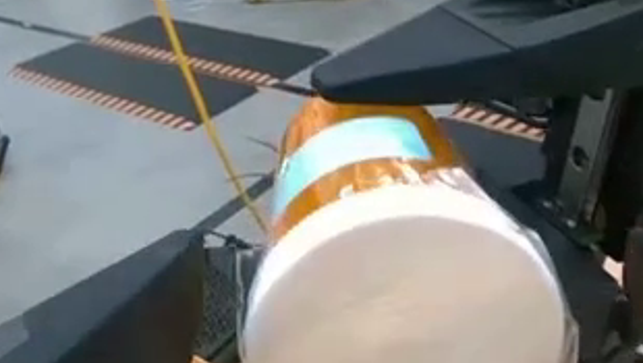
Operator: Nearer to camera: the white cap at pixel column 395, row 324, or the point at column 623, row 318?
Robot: The white cap at pixel column 395, row 324 is in front.
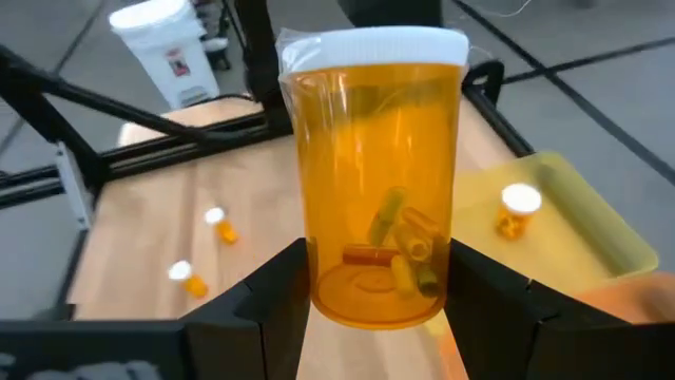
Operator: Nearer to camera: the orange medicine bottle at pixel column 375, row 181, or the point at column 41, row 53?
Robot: The orange medicine bottle at pixel column 375, row 181 is in front.
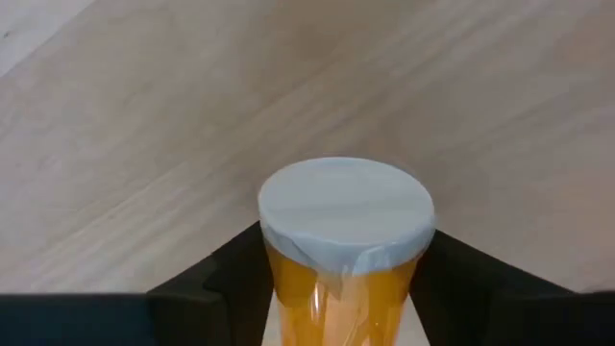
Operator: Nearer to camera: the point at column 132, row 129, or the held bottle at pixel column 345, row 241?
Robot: The held bottle at pixel column 345, row 241 is in front.
